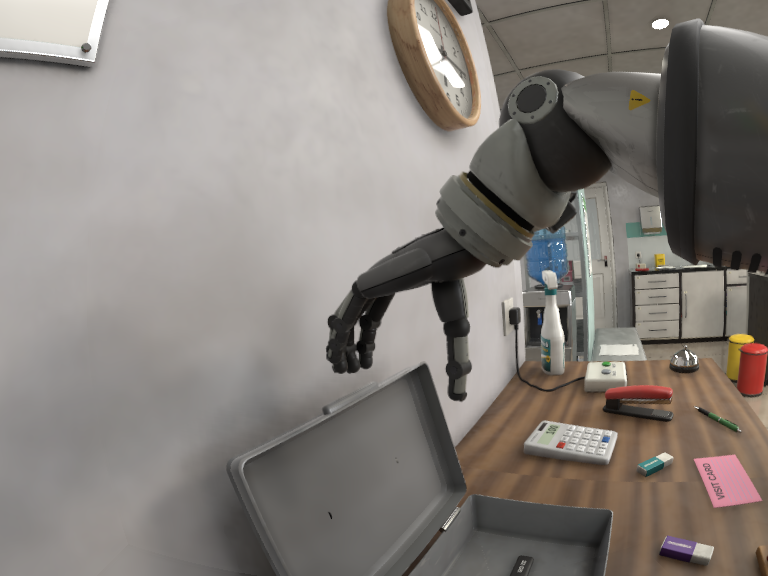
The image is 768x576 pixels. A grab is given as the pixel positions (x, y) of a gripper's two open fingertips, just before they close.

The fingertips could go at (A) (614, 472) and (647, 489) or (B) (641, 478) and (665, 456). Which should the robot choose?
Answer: B

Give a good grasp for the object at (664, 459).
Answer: [[634, 475], [674, 459]]

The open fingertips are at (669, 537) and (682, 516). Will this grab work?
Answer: No

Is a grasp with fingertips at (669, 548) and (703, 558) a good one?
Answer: No

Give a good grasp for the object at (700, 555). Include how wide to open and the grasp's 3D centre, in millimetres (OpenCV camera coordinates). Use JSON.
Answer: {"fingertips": [[678, 574], [690, 533]], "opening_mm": 70, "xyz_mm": [317, 279, 238]}

